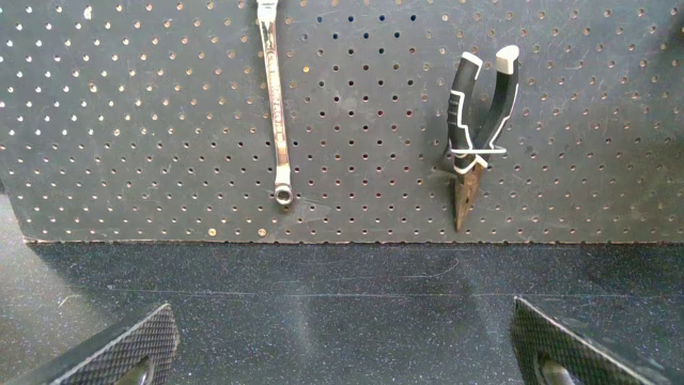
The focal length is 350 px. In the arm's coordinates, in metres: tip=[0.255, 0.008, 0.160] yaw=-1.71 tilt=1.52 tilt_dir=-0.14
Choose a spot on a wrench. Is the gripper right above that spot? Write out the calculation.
Wrench: pixel (275, 102)
Where the gripper would land: below the image
Gap right in the image ≈ -0.068 m
Gap up in the image ≈ 0.237 m
Image right, in the arm's axes = (cos(yaw), sin(yaw)) = (cos(-1.71), sin(-1.71)) = (-0.139, -0.990)
Image up, in the arm's axes = (-sin(yaw), cos(yaw)) = (0.990, -0.139)
Move = gap right × image right + gap up × image up = -0.068 × (-0.139, -0.990) + 0.237 × (0.990, -0.139) = (0.244, 0.034) m
Goal = tip + move = (0.255, 0.008) + (0.244, 0.034) = (0.499, 0.042) m
Length of the move = √(0.244² + 0.034²) = 0.246 m
Lined up (within 0.02 m)? 0.246 ≥ 0.02, so no
